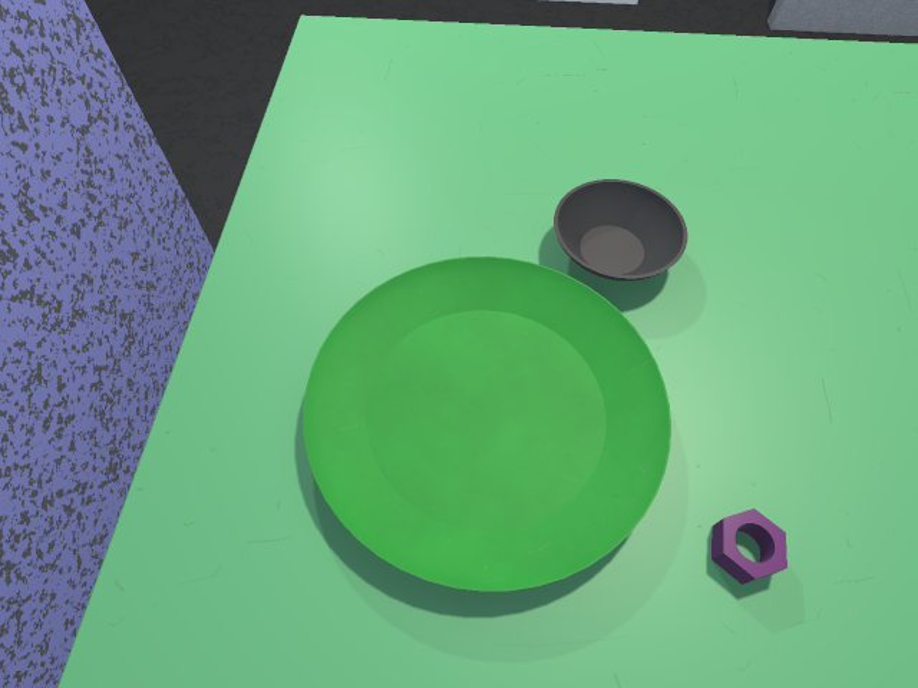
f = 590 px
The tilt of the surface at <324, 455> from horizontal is 28°.
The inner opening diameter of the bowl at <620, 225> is 0.10m.
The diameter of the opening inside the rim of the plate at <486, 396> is 0.25m.
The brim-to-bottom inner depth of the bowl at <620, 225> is 0.03m.
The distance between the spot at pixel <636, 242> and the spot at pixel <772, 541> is 0.26m.
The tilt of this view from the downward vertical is 32°.
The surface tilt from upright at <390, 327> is 67°.
